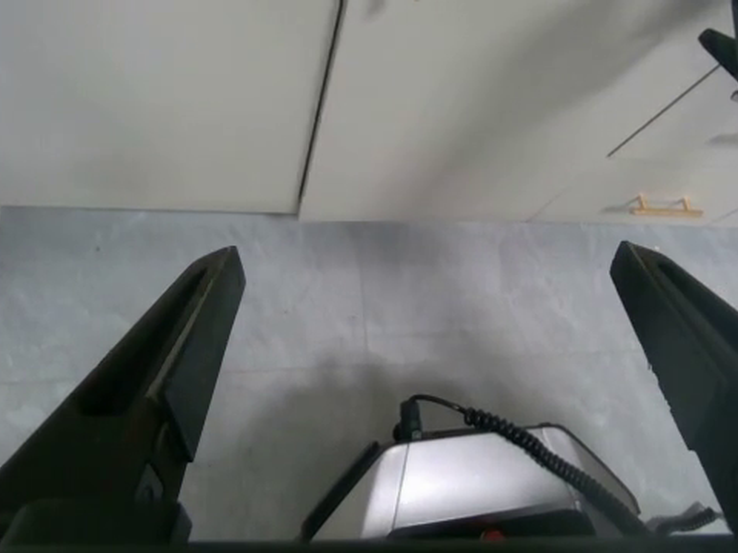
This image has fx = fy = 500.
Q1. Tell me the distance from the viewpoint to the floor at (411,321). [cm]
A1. The camera is 84.2 centimetres from the floor at (411,321).

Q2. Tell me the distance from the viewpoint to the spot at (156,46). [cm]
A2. The camera is 42.7 centimetres from the spot at (156,46).

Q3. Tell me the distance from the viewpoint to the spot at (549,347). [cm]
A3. The camera is 89.0 centimetres from the spot at (549,347).

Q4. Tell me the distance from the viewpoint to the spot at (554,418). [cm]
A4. The camera is 86.3 centimetres from the spot at (554,418).

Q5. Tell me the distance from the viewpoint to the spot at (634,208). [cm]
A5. The camera is 84.8 centimetres from the spot at (634,208).

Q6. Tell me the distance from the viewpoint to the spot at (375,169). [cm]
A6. The camera is 66.2 centimetres from the spot at (375,169).

